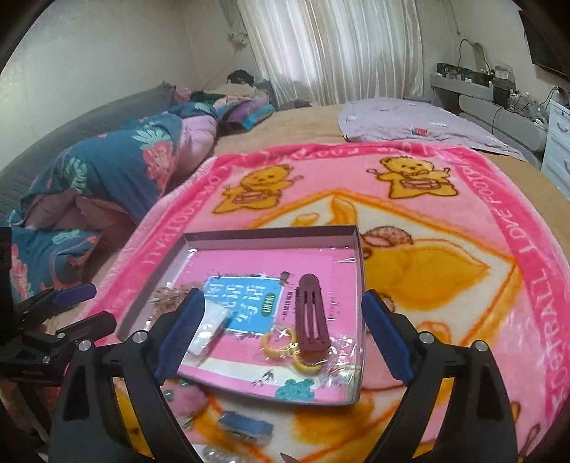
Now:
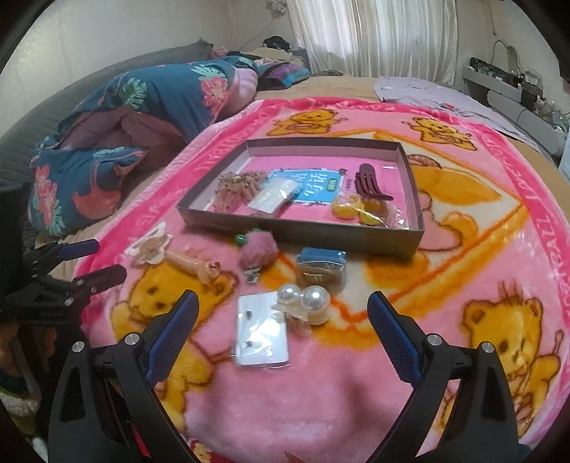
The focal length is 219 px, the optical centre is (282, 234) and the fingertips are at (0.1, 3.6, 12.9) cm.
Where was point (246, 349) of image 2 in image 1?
out of view
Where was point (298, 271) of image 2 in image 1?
[222, 430]
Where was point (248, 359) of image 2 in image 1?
out of view
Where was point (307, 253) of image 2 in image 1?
[230, 418]
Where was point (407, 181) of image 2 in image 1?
[359, 296]
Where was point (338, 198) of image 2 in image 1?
[272, 333]
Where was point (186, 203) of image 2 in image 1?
[129, 322]
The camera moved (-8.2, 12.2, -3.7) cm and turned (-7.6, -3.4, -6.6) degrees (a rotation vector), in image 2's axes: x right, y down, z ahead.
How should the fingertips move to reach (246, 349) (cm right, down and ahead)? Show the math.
Match in image 1: out of view, so can't triangulate
Depth ≈ 15.4 cm
Right of the camera ≈ -2.8 cm
Down from the camera ≈ 9.1 cm
From the fingertips = (right, down, depth) - fingertips = (-2.8, 9.1, 15.4) - (0.1, 3.6, 12.9) = (-2.9, 5.5, 2.5) cm
If I closed now, would that point be between the fingertips? no
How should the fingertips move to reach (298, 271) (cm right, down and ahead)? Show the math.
Match in image 1: (222, 430)
Lens distortion: too large to triangulate
Depth ≈ 19.7 cm
Right of the camera = (x - centre x) × depth / focal length = (298 - 282) × 19.7 / 219 = 1.4 cm
Down from the camera = (y - centre y) × depth / focal length = (271 - 234) × 19.7 / 219 = 3.3 cm
From the fingertips = (right, down, depth) - fingertips = (1.4, 3.3, 19.7) - (0.1, 3.6, 12.9) = (1.3, -0.3, 6.8) cm
If I closed now, would that point be between the fingertips? no
